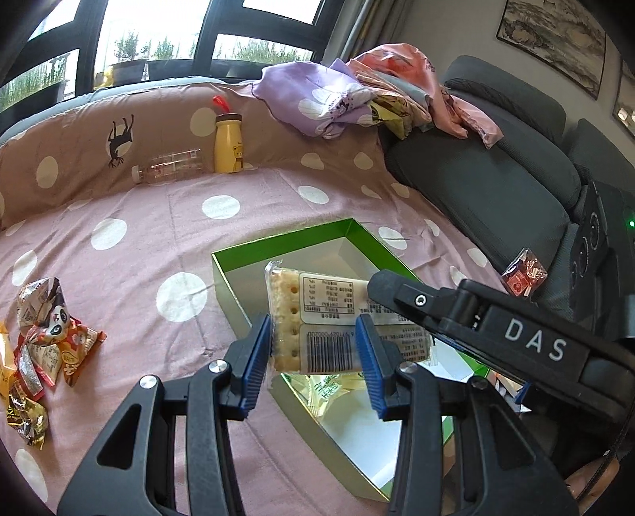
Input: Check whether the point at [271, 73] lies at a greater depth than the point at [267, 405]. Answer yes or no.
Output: yes
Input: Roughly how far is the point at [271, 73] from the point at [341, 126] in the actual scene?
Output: approx. 24.3 cm
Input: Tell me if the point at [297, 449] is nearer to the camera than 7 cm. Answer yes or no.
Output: no
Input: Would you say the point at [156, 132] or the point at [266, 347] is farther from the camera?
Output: the point at [156, 132]
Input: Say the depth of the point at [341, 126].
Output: approx. 58.9 cm
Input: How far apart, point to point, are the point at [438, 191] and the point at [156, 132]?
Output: approx. 78.1 cm
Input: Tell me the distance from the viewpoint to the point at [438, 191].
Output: approx. 67.6 cm
